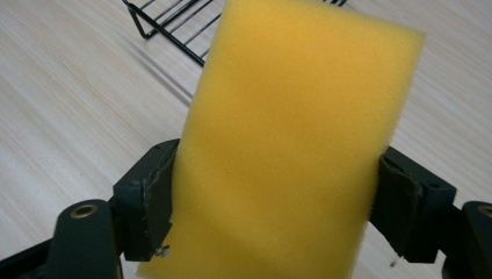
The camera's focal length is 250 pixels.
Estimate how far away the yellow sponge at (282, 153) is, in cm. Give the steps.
Real size: about 6.6 cm
Endpoints: (185, 123), (375, 182)
Size in the image = sqrt((375 - 185)^2 + (182 - 123)^2) = 199 px
Distance = focal length * real size / size in the image = 250 * 6.6 / 199 = 8.3 cm
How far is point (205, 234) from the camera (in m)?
0.08
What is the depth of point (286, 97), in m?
0.08
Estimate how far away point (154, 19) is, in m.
0.25
